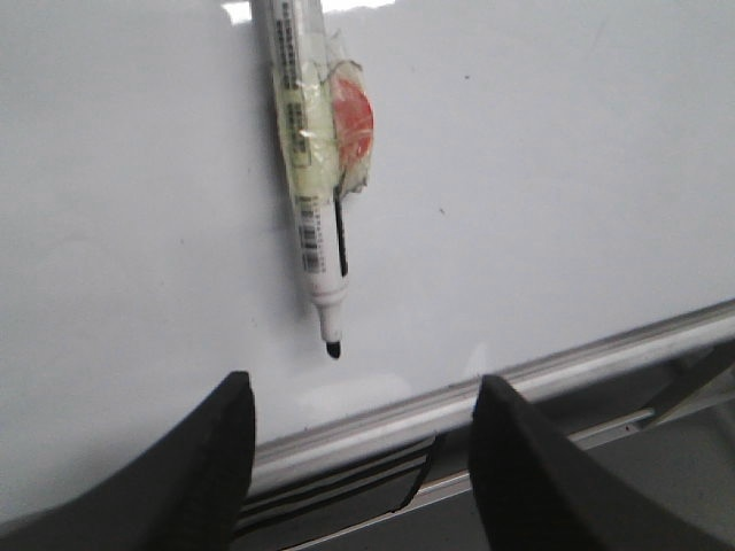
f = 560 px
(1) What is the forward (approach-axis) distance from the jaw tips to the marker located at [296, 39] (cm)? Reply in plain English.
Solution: Around 6.5 cm forward.
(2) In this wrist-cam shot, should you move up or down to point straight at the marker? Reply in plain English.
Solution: Camera frame says up.
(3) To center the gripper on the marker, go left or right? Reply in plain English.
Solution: My answer: left.
